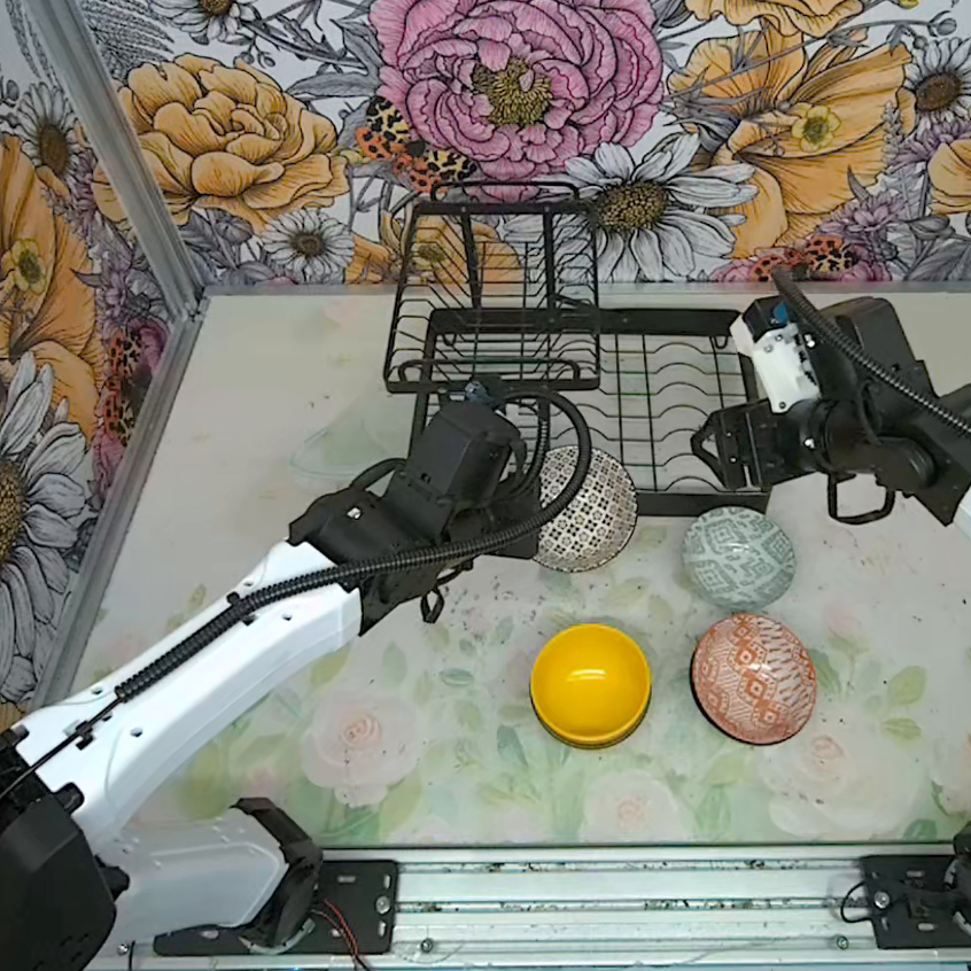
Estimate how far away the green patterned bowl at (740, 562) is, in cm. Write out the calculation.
Edge pixels: (700, 602), (780, 522)
Physical size ~ 12.2 cm
Apparent size = sqrt((780 - 700)**2 + (602 - 522)**2) = 113 px
Focal length ~ 870 px
Distance from the camera = focal length * physical size / apparent size = 870 * 12.2 / 113 = 93.9 cm
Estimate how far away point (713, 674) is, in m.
0.858
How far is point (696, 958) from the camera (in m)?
0.737
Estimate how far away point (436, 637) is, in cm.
91.3
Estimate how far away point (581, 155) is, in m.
1.109
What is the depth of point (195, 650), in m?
0.473
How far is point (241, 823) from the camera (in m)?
0.632
